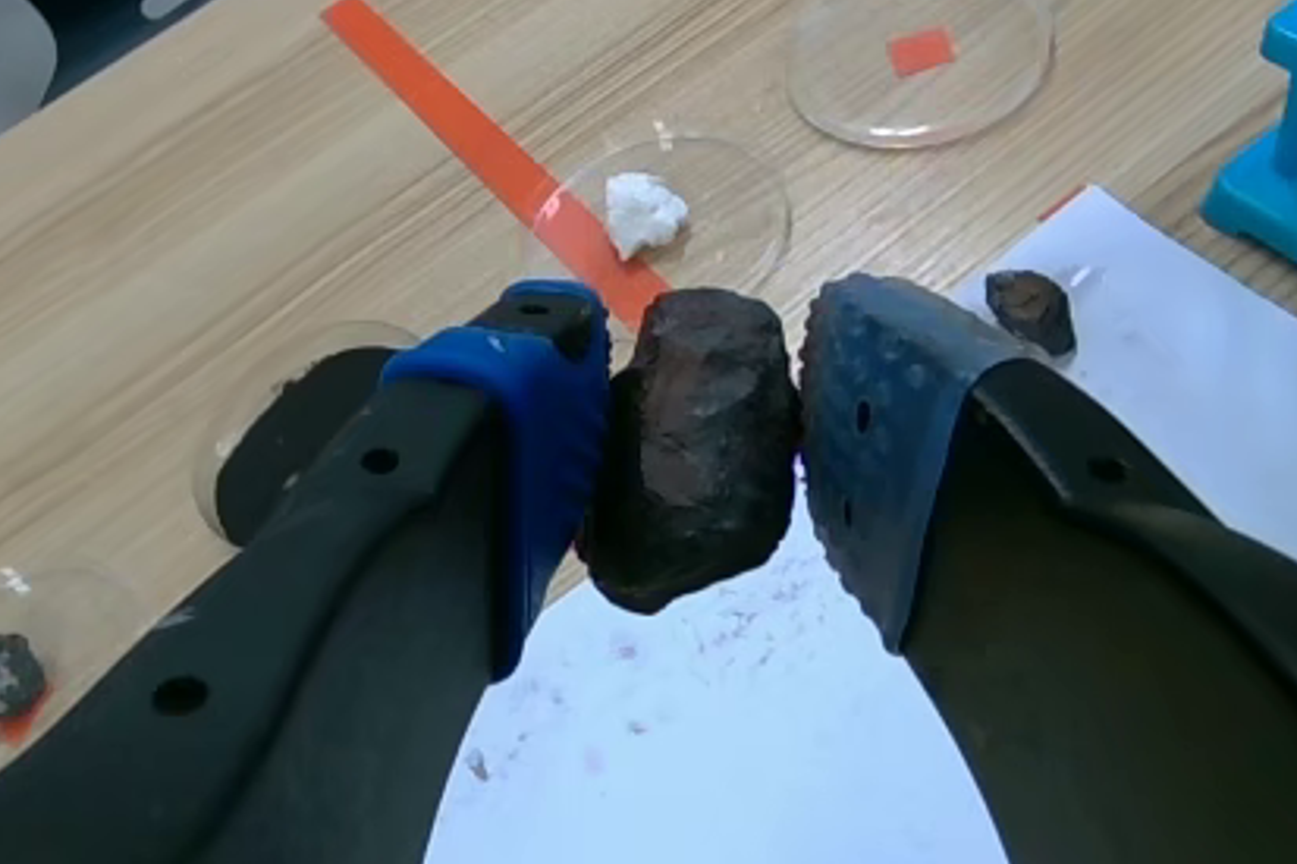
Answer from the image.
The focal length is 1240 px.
**Work out how long the dark mineral located at [692, 504] is. Measure in cm. Round it. Just the number.**
4

**Tell me how wide the dark mineral located at [692, 504] is. Measure in cm. Round it. Just the number.**
2

